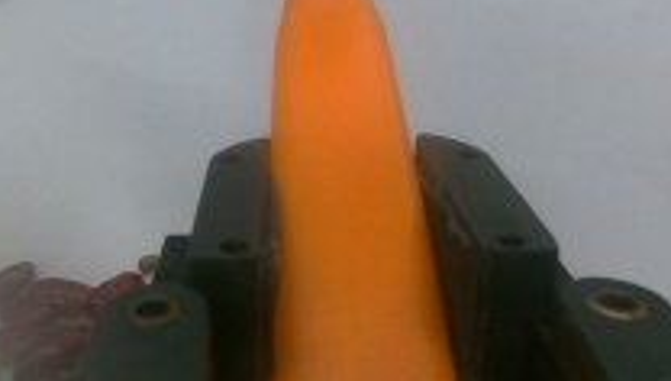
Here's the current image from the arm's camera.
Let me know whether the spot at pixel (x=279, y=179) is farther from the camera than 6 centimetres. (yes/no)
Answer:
yes
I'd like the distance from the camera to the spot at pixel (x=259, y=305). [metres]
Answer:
0.078
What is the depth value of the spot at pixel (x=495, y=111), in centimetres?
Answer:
22.3
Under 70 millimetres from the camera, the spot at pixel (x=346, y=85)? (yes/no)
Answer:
no
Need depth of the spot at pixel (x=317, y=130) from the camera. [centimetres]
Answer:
9.5
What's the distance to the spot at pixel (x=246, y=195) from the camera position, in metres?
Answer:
0.090
